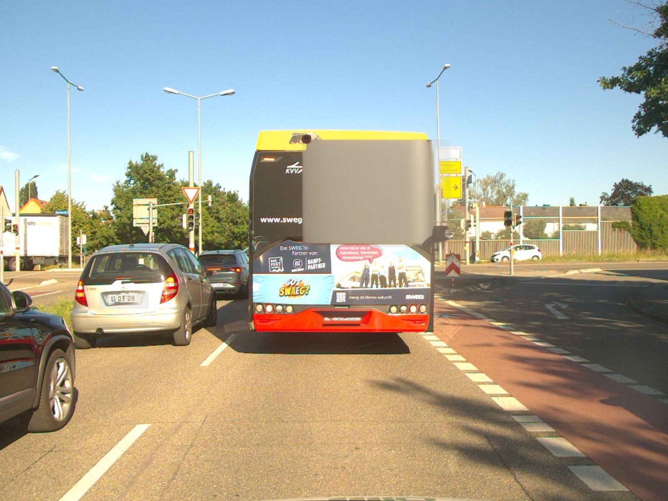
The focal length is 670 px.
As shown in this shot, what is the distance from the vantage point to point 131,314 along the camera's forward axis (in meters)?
10.3

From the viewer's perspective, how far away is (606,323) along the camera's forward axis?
1392 cm

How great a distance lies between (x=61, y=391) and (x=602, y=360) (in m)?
7.01

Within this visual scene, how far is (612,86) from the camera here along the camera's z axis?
47.5 ft

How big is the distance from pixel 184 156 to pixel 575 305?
18177mm

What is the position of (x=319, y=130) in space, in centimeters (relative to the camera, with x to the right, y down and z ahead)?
(-20, -155, 911)

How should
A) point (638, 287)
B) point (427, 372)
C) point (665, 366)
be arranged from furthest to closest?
point (638, 287) > point (665, 366) > point (427, 372)

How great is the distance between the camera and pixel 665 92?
12.5 metres

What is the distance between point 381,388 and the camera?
7481 mm

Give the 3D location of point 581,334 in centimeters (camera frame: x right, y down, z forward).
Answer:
(448, 145, 1210)

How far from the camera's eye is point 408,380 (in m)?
7.86

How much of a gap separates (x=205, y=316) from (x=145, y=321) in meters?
2.32

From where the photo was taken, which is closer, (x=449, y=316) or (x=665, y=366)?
(x=665, y=366)

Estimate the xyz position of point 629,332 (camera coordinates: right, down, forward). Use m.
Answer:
(5.53, 1.46, 12.52)

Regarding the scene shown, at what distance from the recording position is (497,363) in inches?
356

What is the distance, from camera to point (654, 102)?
13.8 metres

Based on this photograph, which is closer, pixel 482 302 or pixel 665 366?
pixel 665 366

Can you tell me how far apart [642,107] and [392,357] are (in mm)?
8902

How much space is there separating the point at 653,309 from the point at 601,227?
53411mm

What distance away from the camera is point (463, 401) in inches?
268

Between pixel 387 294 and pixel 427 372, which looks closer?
pixel 427 372

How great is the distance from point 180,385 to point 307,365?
69.7 inches

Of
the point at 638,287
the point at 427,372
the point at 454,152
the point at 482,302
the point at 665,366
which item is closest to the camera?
the point at 427,372
